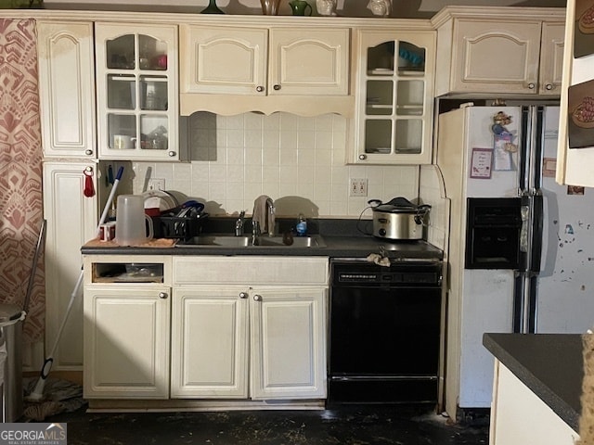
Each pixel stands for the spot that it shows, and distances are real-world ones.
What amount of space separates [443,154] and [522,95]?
49cm

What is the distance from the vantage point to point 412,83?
3.20 m

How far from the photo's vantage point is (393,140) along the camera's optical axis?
3.21 metres

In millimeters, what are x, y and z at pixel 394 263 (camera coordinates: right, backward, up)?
(495, -2973, -209)

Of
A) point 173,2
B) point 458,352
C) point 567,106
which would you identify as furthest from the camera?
point 173,2

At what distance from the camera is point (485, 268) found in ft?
9.29

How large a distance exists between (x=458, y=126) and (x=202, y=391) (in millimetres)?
1843

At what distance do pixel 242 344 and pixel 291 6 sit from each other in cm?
185

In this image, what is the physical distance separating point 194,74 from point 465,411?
7.25ft

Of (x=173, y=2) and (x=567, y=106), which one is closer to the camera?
(x=567, y=106)

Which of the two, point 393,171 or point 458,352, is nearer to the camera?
point 458,352

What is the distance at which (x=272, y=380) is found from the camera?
3010 millimetres

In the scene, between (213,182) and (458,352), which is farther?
(213,182)

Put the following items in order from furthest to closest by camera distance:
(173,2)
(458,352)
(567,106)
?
(173,2), (458,352), (567,106)

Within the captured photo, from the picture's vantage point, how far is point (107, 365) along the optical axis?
296 centimetres

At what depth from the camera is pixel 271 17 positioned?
3.09m

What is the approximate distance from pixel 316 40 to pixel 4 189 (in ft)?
6.10

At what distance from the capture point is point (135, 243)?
118 inches

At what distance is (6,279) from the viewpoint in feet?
10.6

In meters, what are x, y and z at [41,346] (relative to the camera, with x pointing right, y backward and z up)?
(-1.42, -3.27, -0.69)

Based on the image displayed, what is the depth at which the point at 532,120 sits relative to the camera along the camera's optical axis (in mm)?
2766

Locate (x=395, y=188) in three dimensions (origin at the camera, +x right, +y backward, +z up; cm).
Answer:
(60, -357, 21)

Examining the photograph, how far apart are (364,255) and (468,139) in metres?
0.76
